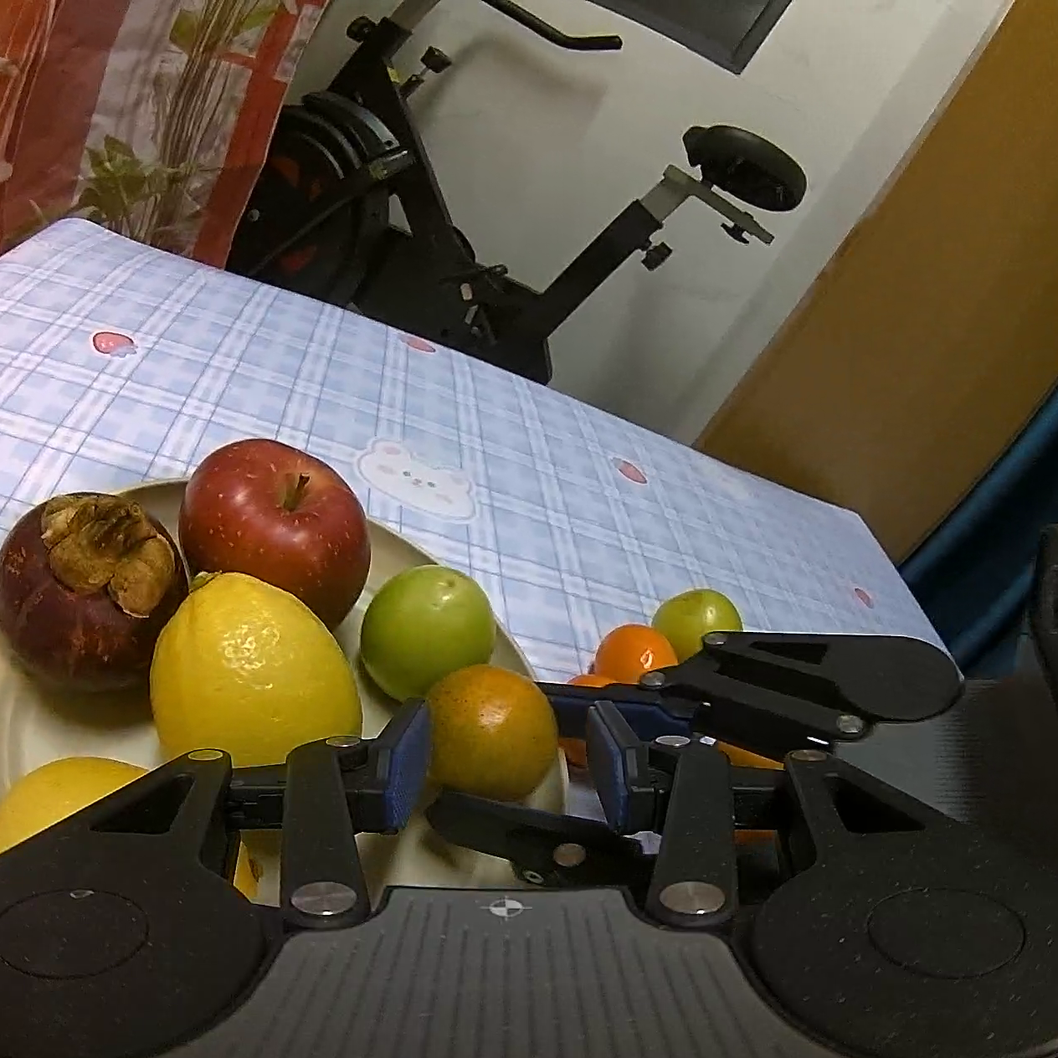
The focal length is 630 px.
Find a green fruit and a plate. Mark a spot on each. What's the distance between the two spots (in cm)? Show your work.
Green fruit: at (428, 625), depth ≈ 19.5 cm
Plate: at (0, 726), depth ≈ 12.9 cm
Gap in the image plane ≈ 12.1 cm
Depth gap = 19.5 - 12.9 = 6.6 cm
Straight-line distance = sqrt(gap in the image plane^2 + depth gap^2) = sqrt(12.1^2 + 6.6^2) = 13.8 cm
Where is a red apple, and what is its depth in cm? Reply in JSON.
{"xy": [265, 511], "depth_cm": 17.0}
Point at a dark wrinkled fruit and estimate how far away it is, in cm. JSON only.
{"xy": [89, 572], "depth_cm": 12.8}
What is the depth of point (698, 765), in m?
0.10
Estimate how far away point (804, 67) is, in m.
0.84
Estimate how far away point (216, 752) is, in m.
0.10
